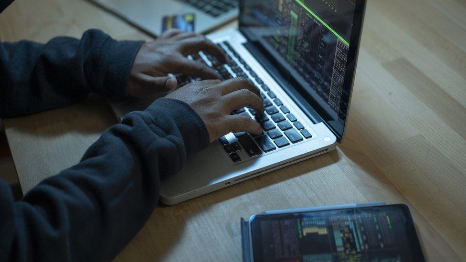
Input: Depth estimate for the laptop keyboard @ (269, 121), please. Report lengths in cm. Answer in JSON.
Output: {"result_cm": 90.3}
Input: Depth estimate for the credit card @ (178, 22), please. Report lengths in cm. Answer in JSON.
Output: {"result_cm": 112.2}
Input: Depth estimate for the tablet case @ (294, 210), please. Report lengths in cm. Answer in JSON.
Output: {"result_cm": 79.2}
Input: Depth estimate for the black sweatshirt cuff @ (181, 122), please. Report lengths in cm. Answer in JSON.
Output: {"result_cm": 82.8}
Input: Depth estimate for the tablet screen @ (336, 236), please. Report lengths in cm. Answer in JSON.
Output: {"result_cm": 76.6}
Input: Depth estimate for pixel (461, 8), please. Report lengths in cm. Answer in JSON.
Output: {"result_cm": 111.2}
